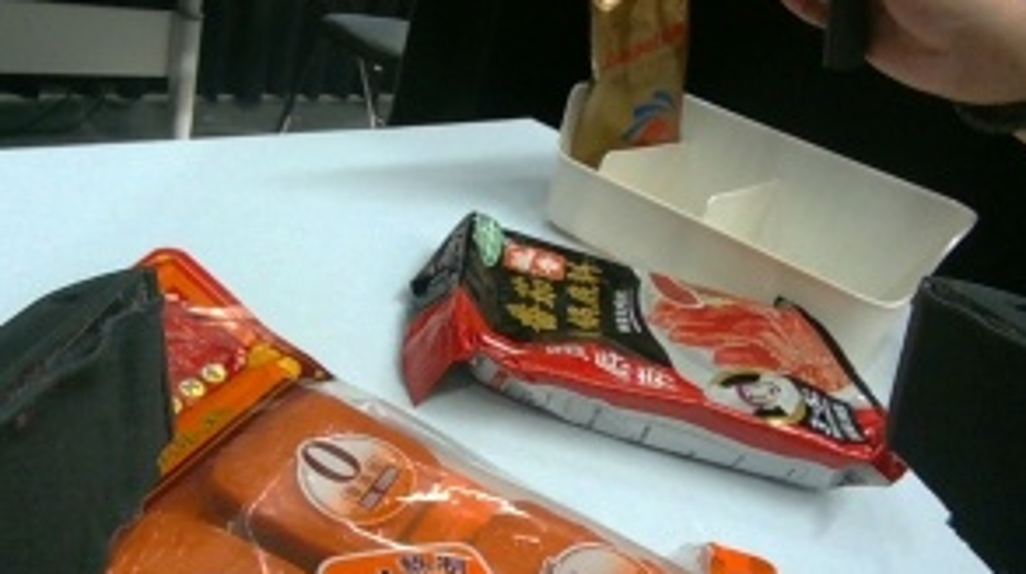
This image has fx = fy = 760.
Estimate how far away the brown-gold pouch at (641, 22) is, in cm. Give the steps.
Real span ≈ 6.1 cm
Edge pixels: (590, 22), (688, 22)
Span in the image = 688 - 590 = 98 px
Distance from the camera = focal length × real span / span in the image = 760 × 6.1 / 98 = 47.3 cm
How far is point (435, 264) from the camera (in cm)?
37.6
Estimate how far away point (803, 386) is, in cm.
31.7
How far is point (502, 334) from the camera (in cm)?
33.9
